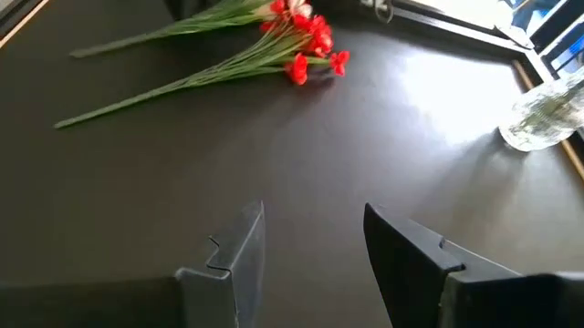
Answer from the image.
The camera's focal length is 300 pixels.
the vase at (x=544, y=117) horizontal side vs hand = Right.
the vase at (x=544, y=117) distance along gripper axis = 0.265m.
